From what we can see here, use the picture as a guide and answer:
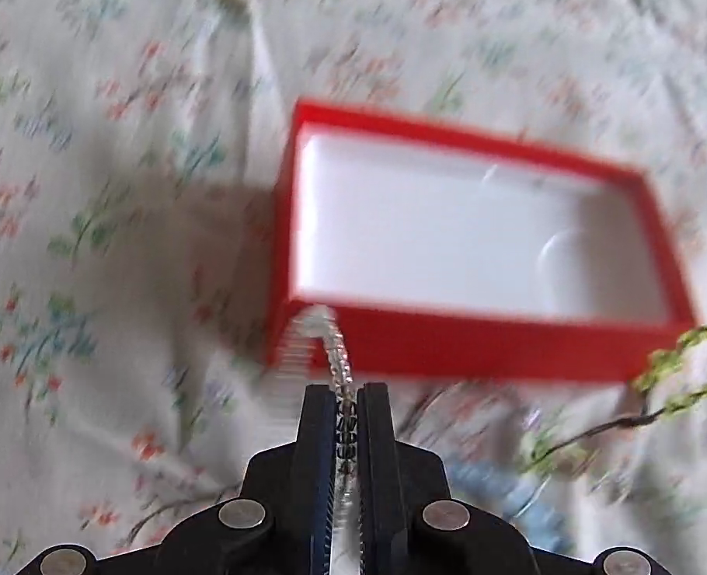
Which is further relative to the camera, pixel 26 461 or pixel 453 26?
pixel 453 26

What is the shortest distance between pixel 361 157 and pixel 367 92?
0.086m

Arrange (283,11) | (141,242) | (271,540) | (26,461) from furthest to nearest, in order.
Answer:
(283,11)
(141,242)
(26,461)
(271,540)

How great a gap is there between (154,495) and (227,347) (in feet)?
0.208

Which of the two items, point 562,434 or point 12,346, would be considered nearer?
point 12,346

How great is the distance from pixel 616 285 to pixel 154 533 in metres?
0.218

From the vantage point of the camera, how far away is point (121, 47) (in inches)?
10.53

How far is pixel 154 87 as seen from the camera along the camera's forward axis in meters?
0.258

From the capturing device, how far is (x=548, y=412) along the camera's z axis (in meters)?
0.238

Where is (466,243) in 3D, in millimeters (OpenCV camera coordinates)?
(47, -18, 231)

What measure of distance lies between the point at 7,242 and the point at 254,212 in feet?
0.363

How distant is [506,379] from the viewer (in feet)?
0.771

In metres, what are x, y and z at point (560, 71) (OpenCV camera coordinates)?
(0.152, -0.155, 0.368)

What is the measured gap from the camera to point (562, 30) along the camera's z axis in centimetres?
39.2

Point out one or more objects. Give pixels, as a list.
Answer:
- lime-green beaded strand (691, 397)

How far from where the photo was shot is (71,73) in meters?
0.252

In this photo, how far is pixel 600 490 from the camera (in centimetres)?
23.2

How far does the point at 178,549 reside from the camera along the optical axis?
0.230 ft
